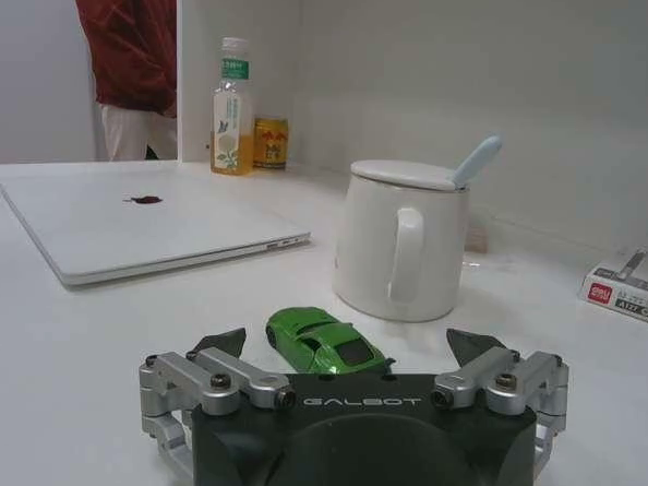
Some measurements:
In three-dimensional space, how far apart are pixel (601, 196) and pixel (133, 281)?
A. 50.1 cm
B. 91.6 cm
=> A
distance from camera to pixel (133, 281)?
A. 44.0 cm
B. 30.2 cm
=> B
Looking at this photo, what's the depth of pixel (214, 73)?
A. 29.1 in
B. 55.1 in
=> A
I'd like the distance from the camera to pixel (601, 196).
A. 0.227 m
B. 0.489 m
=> B
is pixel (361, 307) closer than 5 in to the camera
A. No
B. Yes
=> A
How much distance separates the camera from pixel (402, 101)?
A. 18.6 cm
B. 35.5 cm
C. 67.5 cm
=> C
